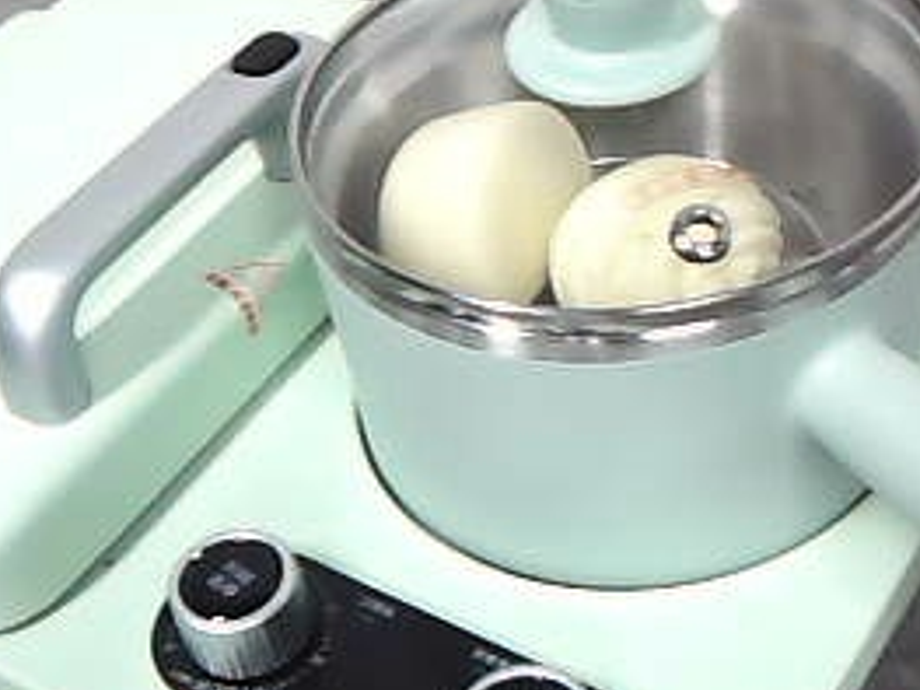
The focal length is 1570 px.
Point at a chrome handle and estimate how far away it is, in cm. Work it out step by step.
Location: (243, 99)
Edges: (0, 384), (305, 37)
Apparent size = √((305 - 0)² + (384 - 37)²) = 462 px
Real size ≈ 12.9 cm
Depth = focal length · real size / apparent size = 1570 · 12.9 / 462 = 43.8 cm
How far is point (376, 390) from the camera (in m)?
0.380
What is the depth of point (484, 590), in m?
0.396
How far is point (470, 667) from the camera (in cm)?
37.7
